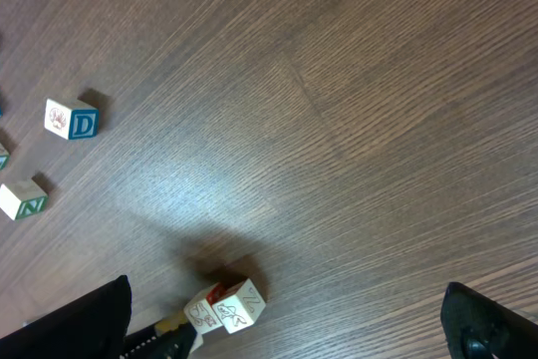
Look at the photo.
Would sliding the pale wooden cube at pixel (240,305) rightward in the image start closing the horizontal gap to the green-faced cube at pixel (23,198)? no
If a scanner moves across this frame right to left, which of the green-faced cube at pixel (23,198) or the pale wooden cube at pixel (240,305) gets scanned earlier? the pale wooden cube
